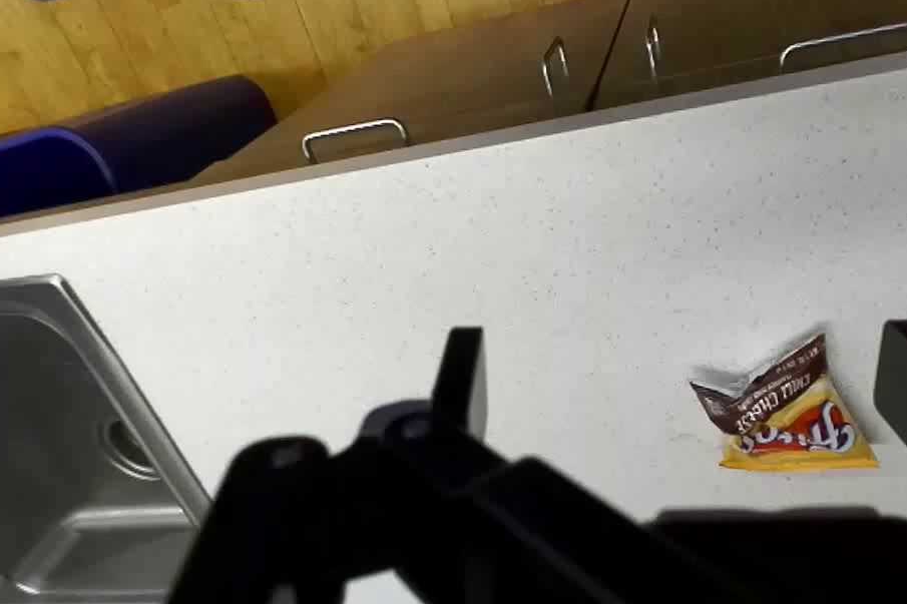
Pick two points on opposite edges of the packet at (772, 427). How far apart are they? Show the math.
Actual size ≈ 10.3 cm
Endpoints: (723, 446), (842, 402)
Size in the image = √((842 - 723)² + (446 - 402)²) = 127 px
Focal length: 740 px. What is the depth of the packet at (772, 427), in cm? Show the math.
Distance from the camera = focal length · actual size / size in the image = 740 · 10.3 / 127 = 60.0 cm
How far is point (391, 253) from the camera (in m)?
0.59
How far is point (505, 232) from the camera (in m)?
0.56
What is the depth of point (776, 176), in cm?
50.5
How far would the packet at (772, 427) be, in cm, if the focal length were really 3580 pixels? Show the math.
Distance from the camera = focal length · actual size / size in the image = 3580 · 10.3 / 127 = 290.3 cm
